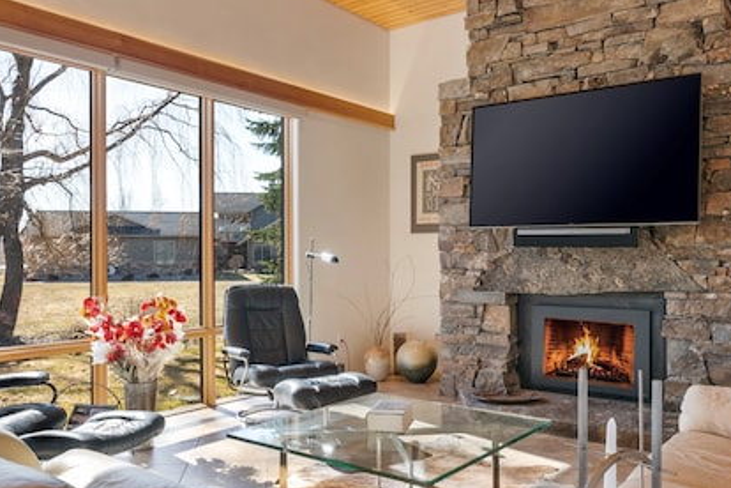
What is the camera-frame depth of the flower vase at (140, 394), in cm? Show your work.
Edge pixels: (123, 394), (157, 394)
Actual span across the line of sight ≈ 18.5 cm
Span in the image = 157 - 123 = 34 px
Focal length ≈ 620 px
Distance from the camera = focal length × actual span / span in the image = 620 × 18.5 / 34 = 337.4 cm
